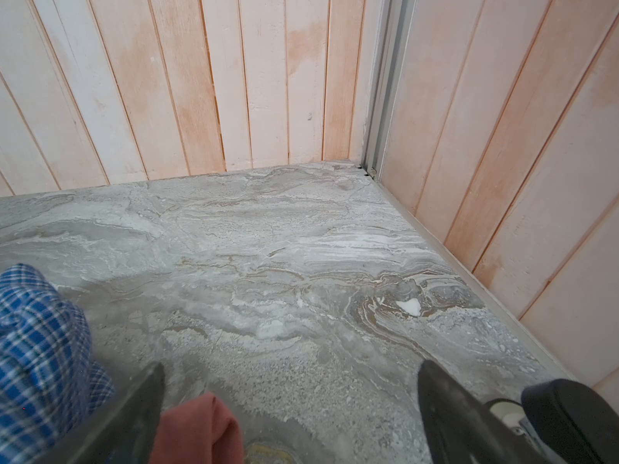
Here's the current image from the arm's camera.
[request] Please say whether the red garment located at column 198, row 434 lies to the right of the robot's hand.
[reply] No.
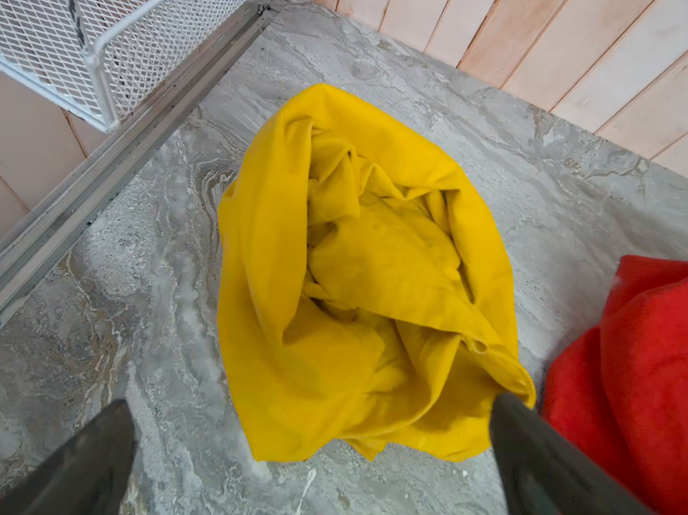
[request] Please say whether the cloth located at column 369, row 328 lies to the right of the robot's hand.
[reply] Yes.
